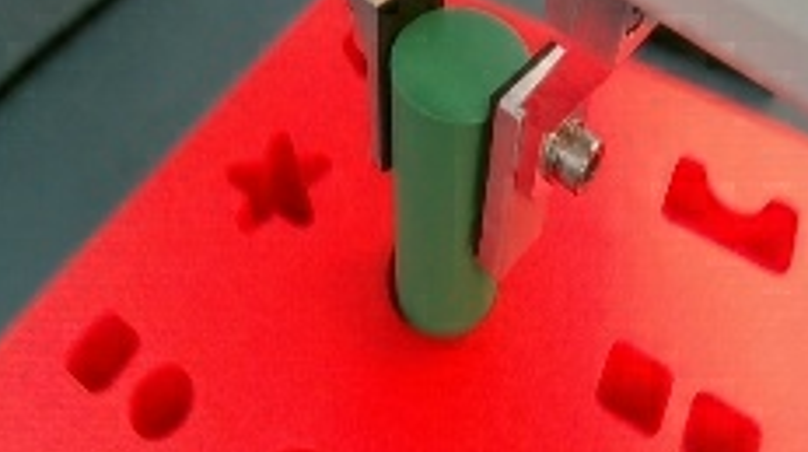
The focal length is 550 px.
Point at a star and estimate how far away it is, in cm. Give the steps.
Pixel: (281, 187)
Edges: (232, 182), (320, 176)
Apparent size = sqrt((320 - 232)**2 + (182 - 176)**2) = 88 px
Real size ~ 3.2 cm
Distance from the camera = focal length * real size / apparent size = 550 * 3.2 / 88 = 20.0 cm
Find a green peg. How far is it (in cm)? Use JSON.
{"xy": [435, 197], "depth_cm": 13.1}
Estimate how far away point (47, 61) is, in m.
0.314
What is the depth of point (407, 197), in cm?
13.7
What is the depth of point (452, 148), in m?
0.122
